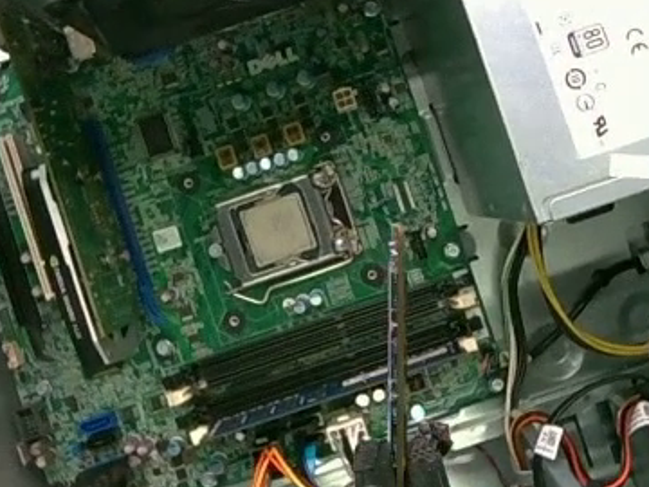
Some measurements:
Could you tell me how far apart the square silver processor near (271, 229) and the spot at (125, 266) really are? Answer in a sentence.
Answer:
The segment joining the square silver processor near (271, 229) and the spot at (125, 266) has a length of 2.9 inches.
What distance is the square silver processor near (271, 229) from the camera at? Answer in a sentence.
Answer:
The distance from the camera to the square silver processor near (271, 229) is 14.4 inches.
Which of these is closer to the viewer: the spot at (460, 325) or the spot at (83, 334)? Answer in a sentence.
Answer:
Looking at the spot at (460, 325) and the spot at (83, 334), the camera sits closer to the spot at (83, 334).
